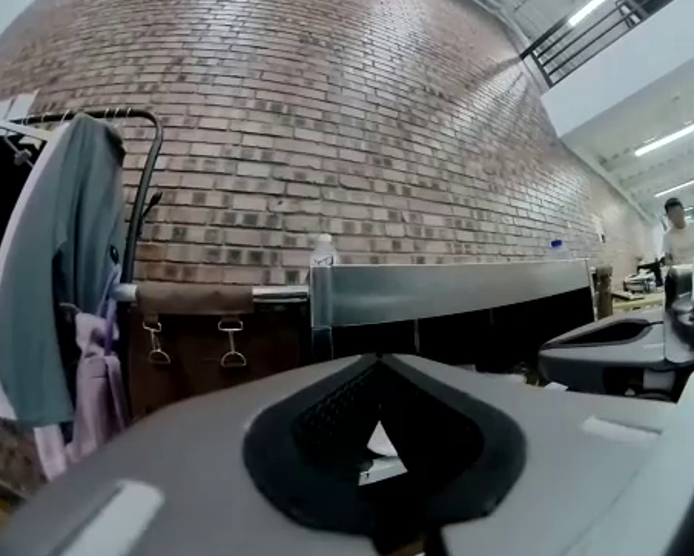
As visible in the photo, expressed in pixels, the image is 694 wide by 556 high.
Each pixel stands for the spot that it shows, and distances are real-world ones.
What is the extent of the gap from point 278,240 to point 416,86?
119.3cm

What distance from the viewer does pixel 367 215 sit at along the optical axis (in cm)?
84.6

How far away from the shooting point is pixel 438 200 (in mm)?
960

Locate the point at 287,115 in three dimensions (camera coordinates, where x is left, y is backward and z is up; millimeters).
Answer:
(256, -788, 636)

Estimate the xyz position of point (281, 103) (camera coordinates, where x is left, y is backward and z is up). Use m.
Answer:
(0.291, -0.785, 0.700)

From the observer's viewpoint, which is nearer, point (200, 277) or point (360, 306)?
point (360, 306)

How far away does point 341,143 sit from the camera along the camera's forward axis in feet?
2.777

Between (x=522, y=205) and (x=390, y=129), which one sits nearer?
(x=390, y=129)

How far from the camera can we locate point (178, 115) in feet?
2.176

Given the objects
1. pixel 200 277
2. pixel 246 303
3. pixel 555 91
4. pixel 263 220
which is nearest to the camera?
pixel 246 303

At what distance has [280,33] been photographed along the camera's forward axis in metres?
0.804

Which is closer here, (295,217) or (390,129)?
(295,217)

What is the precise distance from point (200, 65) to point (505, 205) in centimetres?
174.5

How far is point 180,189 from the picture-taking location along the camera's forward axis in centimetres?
66.5

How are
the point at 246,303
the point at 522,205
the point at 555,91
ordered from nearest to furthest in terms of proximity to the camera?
the point at 246,303 → the point at 522,205 → the point at 555,91

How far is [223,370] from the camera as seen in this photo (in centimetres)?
28.7

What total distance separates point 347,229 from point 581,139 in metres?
3.018

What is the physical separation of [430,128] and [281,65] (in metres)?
0.816

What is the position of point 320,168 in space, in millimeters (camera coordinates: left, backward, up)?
(109, -809, 408)

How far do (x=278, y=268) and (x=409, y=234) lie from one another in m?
0.511

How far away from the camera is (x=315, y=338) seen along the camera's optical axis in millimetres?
287

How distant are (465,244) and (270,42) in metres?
1.407

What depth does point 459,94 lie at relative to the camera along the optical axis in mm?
1149
